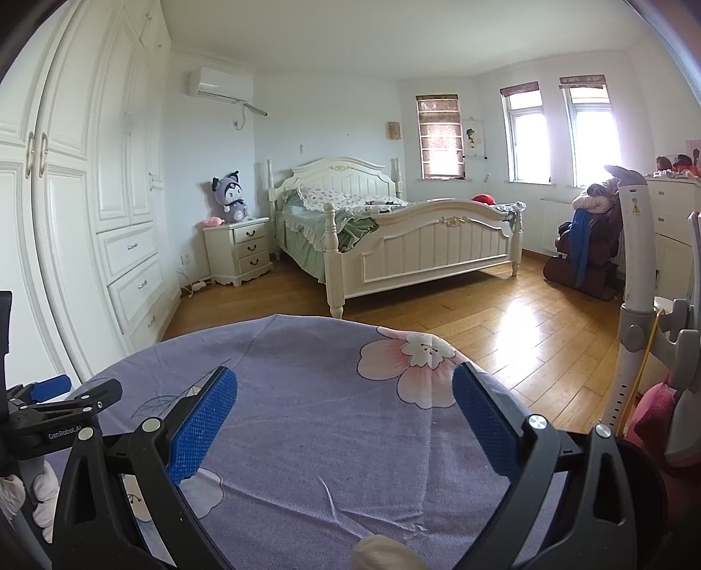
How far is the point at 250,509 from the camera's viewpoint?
0.136 metres

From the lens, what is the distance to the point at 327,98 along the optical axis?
9.600ft

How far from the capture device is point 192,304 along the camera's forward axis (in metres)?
2.036

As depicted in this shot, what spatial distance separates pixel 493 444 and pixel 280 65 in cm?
385.5

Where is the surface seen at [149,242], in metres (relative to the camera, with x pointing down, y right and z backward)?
(-0.330, -1.285, -1.417)

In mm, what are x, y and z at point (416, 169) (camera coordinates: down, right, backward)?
(-1806, 1060, -3553)

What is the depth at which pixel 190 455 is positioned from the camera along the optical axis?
0.205 feet

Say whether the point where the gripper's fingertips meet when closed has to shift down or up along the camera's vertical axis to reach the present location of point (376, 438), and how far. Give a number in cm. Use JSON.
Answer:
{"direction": "down", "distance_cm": 8.4}

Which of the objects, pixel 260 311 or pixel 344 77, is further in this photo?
pixel 344 77

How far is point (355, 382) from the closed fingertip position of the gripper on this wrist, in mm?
151

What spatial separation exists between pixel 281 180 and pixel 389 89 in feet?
7.250

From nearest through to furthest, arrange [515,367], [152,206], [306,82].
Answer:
[515,367]
[152,206]
[306,82]

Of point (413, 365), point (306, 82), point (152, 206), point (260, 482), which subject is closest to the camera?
point (260, 482)

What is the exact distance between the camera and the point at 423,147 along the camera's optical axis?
344.2 cm

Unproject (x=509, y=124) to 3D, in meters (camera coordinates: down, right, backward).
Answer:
(-2.216, 2.178, -2.534)

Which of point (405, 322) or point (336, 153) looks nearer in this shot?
point (405, 322)

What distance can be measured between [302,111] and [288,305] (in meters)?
2.618

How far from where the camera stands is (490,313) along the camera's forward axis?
153.8 centimetres

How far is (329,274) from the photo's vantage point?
1.479 metres

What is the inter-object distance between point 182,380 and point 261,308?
1.657 meters

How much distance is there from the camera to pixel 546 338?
1173 millimetres

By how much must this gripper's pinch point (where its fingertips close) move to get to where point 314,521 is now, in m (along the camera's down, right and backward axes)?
(0.115, -0.021, -0.001)

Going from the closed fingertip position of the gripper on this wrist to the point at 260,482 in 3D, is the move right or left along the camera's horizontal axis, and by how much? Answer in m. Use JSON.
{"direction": "left", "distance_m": 0.065}

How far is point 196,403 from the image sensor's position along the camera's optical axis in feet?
0.245

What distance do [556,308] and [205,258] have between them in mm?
3085

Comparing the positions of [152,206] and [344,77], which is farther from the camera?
[344,77]

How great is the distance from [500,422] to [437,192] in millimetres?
4001
